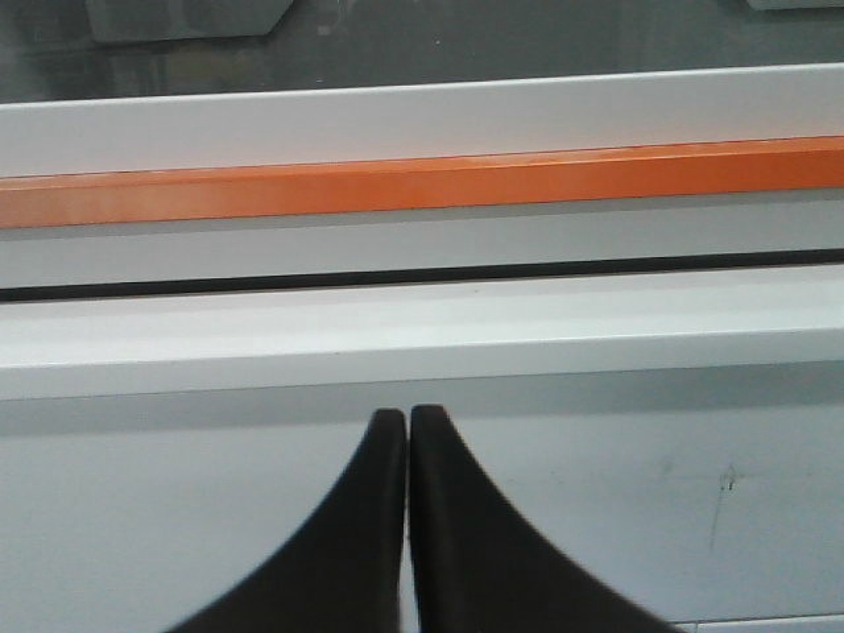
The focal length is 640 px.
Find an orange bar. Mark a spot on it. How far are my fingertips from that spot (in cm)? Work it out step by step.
Where the fingertips would meet: at (409, 448), depth: about 12.0 cm
Orange bar: at (789, 164), depth: about 32.2 cm
Forward = object depth - fingertip depth = 32.2 - 12.0 = 20.2 cm
Right of the fingertips: about 18.9 cm
Down from the fingertips: about -9.1 cm
Distance = sqrt(forward^2 + right^2 + down^2) = sqrt(20.2^2 + 18.9^2 + (-9.1)^2) = 29.1 cm
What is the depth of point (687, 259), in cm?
36.6
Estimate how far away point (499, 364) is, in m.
0.319
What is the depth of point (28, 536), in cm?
36.4
